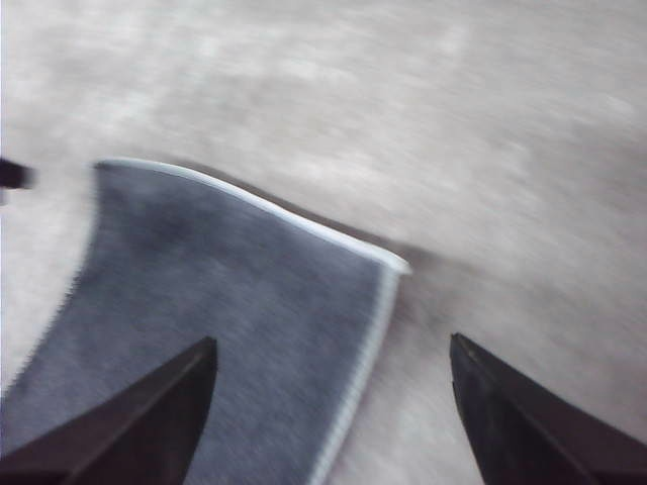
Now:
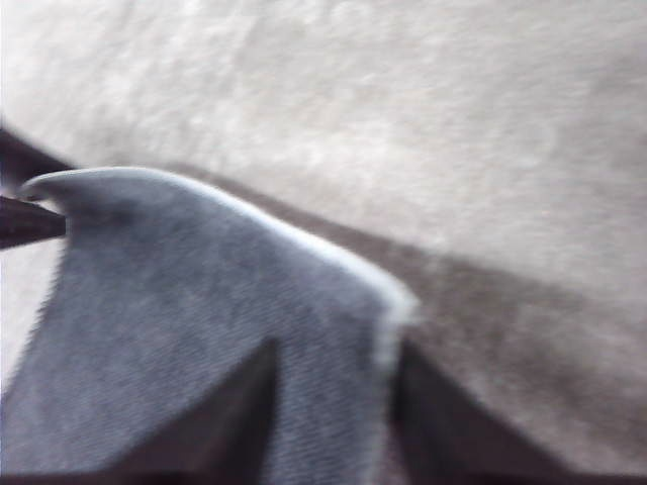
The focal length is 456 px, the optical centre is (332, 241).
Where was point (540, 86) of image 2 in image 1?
[458, 143]
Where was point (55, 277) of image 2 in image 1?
[87, 252]
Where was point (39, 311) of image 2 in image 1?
[73, 280]
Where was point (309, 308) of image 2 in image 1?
[317, 274]
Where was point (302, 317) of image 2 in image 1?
[307, 277]
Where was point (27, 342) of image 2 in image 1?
[60, 305]
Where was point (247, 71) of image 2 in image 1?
[261, 107]
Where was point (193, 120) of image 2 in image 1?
[214, 139]
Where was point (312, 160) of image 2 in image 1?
[313, 175]
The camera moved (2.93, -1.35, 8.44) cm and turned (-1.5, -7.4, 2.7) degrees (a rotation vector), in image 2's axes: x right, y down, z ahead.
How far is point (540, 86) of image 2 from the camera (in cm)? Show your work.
Same point in image 1: (458, 143)
Lens distortion: small
Without the rotation = (458, 143) rotated by (1.5, 7.4, -2.7) degrees = (520, 118)
Parallax in y = 118 − 86 = 32 px
Pixels from centre = 118 − 241 = -123 px
Depth = (focal length × move down − pixels from centre × move ahead) / parallax = (456 × (-1.35) − (-123) × 8.44) / 32 = (-615.6 − (-1038.12)) / 32 = 422.52 / 32 = 13.2 cm
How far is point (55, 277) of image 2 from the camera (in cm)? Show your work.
Same point in image 1: (87, 252)
Lens distortion: small
Without the rotation = (87, 252) rotated by (1.5, 7.4, -2.7) degrees = (159, 249)
Parallax in x = 159 − 55 = 104 px
Pixels from centre = 159 − 332 = -173 px
Depth = (focal length × move right − pixels from centre × move ahead) / parallax = (456 × 2.93 − (-173) × 8.44) / 104 = (1336.08 − (-1460.12)) / 104 = 2796.2 / 104 = 26.9 cm
